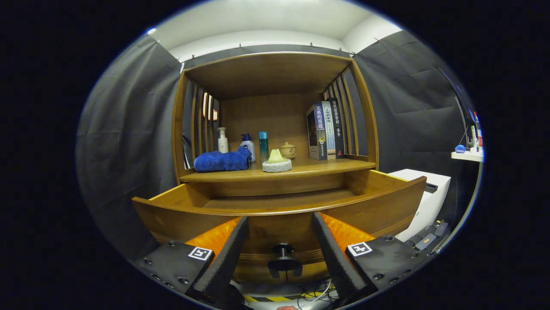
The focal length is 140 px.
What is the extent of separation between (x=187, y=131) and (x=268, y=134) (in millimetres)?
894

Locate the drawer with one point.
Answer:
(279,215)

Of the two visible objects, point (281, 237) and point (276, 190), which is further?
point (276, 190)

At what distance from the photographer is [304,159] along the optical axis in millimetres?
612

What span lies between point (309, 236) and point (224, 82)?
2.116 ft

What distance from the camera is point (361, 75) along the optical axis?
12.96 inches

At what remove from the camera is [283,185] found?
516mm

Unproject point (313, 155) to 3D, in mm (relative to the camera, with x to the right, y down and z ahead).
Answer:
(160, -27, 635)

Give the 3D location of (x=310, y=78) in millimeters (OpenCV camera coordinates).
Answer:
(138, -415, 507)

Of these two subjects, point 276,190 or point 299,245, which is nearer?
point 299,245

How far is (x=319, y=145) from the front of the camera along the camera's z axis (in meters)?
0.54

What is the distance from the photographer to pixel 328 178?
51.6cm

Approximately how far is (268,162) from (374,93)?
59.06 inches

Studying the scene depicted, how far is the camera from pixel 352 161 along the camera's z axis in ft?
1.42

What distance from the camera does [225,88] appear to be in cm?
54.0

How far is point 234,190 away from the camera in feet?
1.68

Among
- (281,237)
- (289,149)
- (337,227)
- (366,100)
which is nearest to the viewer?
(337,227)

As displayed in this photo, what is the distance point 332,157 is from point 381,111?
3.738 feet
